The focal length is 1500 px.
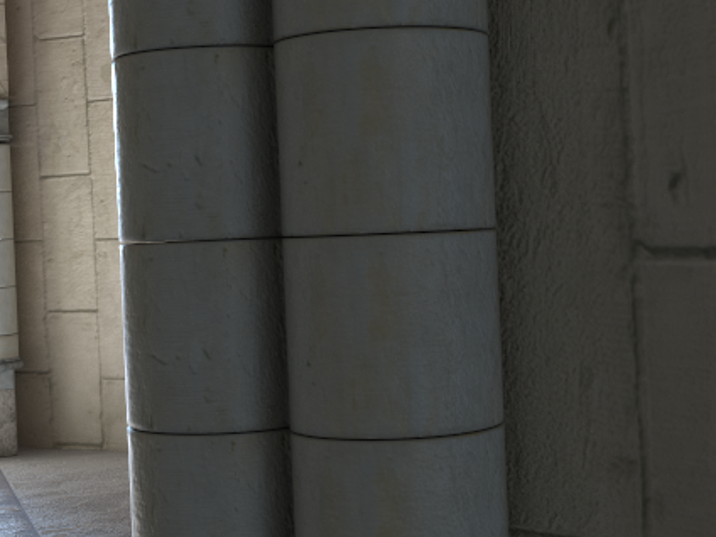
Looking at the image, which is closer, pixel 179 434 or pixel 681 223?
pixel 681 223

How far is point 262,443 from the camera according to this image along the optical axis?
1800 millimetres

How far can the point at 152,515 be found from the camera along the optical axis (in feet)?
6.01

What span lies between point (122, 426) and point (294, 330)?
568 centimetres

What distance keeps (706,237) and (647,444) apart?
25cm

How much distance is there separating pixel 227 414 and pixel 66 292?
5754 millimetres

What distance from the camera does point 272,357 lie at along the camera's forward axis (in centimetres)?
181

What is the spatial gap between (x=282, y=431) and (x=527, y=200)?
16.1 inches

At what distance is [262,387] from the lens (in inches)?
70.9

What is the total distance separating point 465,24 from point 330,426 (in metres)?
0.49

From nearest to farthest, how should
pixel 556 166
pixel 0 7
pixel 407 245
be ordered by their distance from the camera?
1. pixel 407 245
2. pixel 556 166
3. pixel 0 7

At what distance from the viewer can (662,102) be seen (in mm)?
1693

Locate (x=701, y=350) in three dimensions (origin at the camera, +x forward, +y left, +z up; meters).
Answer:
(1.68, -0.38, -0.09)

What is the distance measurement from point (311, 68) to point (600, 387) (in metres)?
0.51

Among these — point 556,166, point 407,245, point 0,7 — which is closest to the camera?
point 407,245

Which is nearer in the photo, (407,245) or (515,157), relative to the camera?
(407,245)

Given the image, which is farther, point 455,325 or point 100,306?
point 100,306

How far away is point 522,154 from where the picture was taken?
183 cm

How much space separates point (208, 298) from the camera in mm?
1786

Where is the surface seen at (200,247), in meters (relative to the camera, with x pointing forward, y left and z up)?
(1.78, 0.19, 0.03)

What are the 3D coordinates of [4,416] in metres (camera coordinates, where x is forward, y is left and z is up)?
(7.23, 1.71, -0.71)

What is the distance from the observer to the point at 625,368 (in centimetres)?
175

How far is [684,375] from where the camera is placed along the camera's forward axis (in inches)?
66.7
